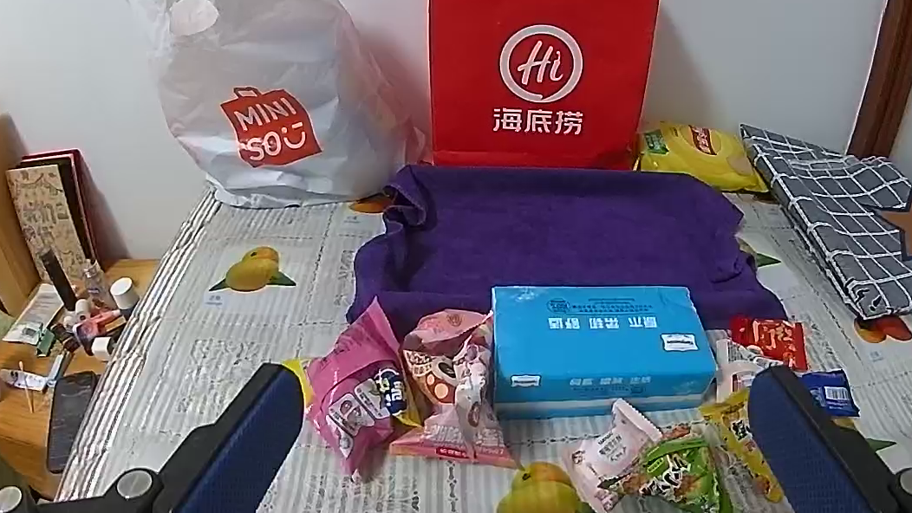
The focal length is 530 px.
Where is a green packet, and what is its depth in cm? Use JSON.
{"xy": [676, 470], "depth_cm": 28.7}
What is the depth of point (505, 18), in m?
0.494
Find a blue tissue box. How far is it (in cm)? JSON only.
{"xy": [570, 348], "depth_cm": 34.7}
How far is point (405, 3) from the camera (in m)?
0.585
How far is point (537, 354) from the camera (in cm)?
34.2
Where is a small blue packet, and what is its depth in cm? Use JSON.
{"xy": [830, 392], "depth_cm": 36.6}
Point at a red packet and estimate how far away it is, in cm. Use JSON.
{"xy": [778, 340], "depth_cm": 40.8}
